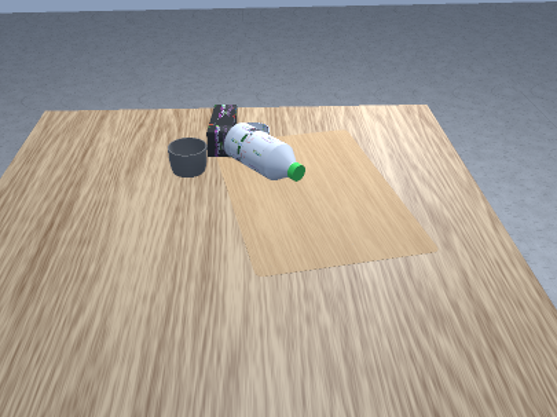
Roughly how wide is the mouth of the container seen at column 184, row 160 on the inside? 6.6 centimeters
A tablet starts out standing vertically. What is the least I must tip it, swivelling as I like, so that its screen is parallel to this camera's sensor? 34 degrees
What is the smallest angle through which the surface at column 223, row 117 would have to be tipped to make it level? 0 degrees
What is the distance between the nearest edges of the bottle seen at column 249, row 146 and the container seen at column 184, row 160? 3.4 centimeters
